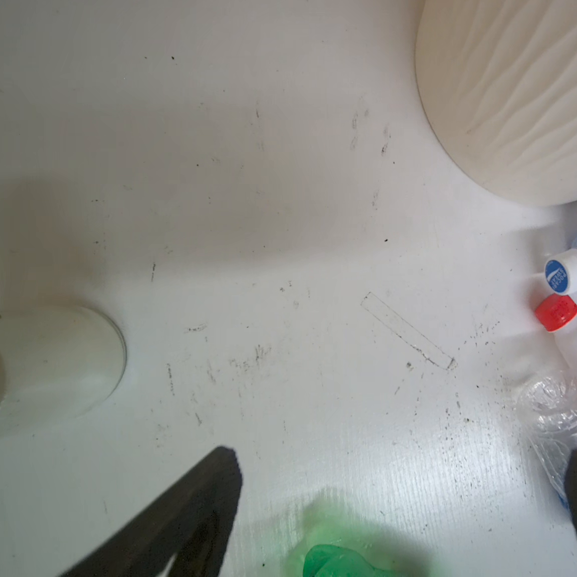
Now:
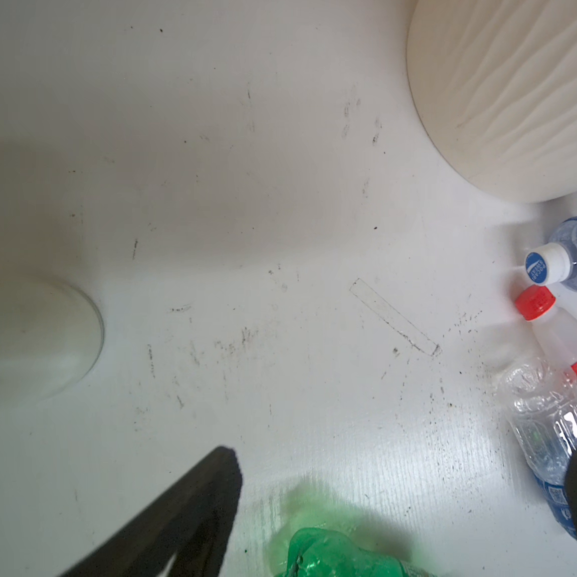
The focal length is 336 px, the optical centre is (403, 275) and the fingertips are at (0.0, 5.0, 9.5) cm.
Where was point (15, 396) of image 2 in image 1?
[43, 419]
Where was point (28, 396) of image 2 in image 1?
[57, 416]
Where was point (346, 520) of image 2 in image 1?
[362, 537]
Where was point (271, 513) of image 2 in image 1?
[288, 528]
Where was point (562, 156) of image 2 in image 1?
out of view
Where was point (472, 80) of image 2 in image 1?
[478, 85]
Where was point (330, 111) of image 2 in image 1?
[338, 123]
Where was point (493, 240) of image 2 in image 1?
[510, 247]
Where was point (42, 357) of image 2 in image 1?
[67, 380]
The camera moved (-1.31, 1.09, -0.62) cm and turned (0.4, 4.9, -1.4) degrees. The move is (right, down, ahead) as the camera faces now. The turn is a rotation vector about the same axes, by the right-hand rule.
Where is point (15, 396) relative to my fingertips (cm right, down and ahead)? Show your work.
In image 1: (43, 419)
Lens distortion: small
With the camera's turn undone = (43, 419) rotated by (-0.4, -4.9, 1.4) degrees = (-30, 427)
Disparity in x = -30 - 15 = -45 px
Pixels from centre = -30 - 403 = -433 px
Depth = (focal length * move right - pixels from centre * move ahead) / disparity = (336 * (-1.31) - (-433) * (-0.62)) / (-45) = (-440.16 - 268.46) / (-45) = -708.62 / (-45) = 15.7 cm
Right of the camera ≈ -18.2 cm
Down from the camera ≈ 5.3 cm
Offset = (right, down, depth) - fingertips = (-18.2, 5.3, 15.7) - (0.0, 5.0, 9.5) = (-18.2, 0.3, 6.2) cm
If I closed now, would that point be between the fingertips? no
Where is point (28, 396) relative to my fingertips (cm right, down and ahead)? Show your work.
In image 1: (57, 416)
Lens distortion: small
With the camera's turn undone = (57, 416) rotated by (-0.4, -4.9, 1.4) degrees = (-13, 423)
Disparity in x = -13 - 28 = -41 px
Pixels from centre = -13 - 403 = -416 px
Depth = (focal length * move right - pixels from centre * move ahead) / disparity = (336 * (-1.31) - (-416) * (-0.62)) / (-41) = (-440.16 - 257.92) / (-41) = -698.08 / (-41) = 17.0 cm
Right of the camera ≈ -19.0 cm
Down from the camera ≈ 5.7 cm
Offset = (right, down, depth) - fingertips = (-19.0, 5.7, 17.0) - (0.0, 5.0, 9.5) = (-19.0, 0.7, 7.5) cm
If I closed now, would that point be between the fingertips? no
